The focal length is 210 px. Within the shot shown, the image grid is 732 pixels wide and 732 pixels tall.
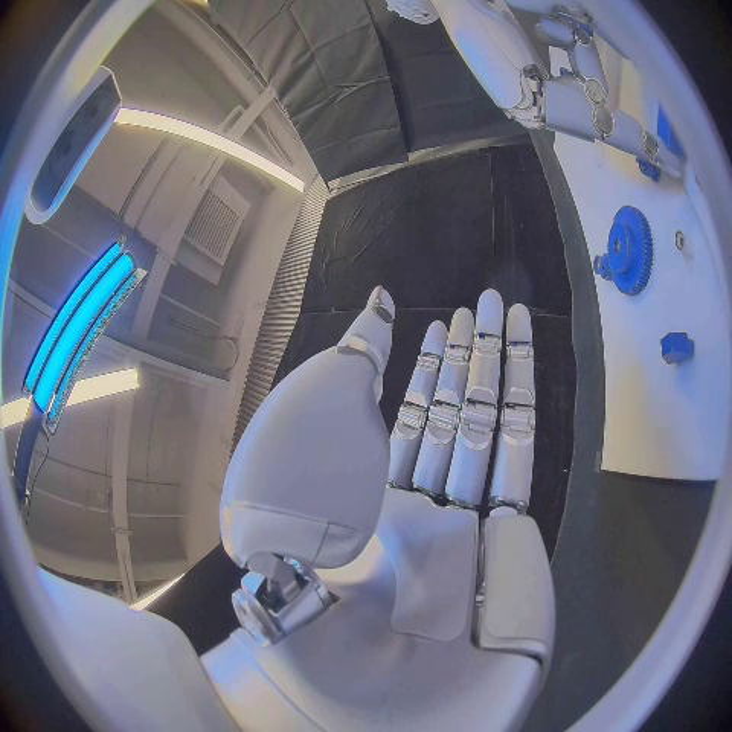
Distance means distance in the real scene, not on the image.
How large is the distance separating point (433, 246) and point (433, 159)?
0.538 metres

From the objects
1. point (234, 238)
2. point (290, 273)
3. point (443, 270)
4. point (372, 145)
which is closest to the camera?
point (443, 270)

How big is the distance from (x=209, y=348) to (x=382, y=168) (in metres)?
1.966

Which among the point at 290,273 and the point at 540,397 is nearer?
the point at 540,397

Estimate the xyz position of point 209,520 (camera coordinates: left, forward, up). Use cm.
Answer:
(139.7, 131.9, -107.7)

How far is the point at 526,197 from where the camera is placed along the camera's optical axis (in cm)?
59.2

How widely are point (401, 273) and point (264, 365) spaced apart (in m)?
1.063

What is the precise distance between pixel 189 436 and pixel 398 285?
1.978 metres

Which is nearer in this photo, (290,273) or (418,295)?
(418,295)

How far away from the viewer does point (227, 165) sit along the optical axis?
4.908 ft

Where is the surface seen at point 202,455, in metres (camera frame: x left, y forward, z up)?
(1.516, 1.470, -0.637)

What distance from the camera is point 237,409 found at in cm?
146.8

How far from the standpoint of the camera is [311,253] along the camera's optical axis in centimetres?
133.2

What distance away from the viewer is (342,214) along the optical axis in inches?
48.65

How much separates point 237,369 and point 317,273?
1.013 m

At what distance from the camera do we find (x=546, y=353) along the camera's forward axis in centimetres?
51.7

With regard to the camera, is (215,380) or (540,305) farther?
(215,380)

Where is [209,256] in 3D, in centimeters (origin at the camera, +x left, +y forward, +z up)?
(157.7, 160.1, 88.1)

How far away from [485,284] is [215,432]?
209.6cm

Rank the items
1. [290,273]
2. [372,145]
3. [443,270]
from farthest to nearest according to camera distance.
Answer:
[290,273] → [372,145] → [443,270]

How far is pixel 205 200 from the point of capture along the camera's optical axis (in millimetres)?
1406

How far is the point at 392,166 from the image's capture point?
107.8 cm

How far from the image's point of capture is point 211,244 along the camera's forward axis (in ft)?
5.191
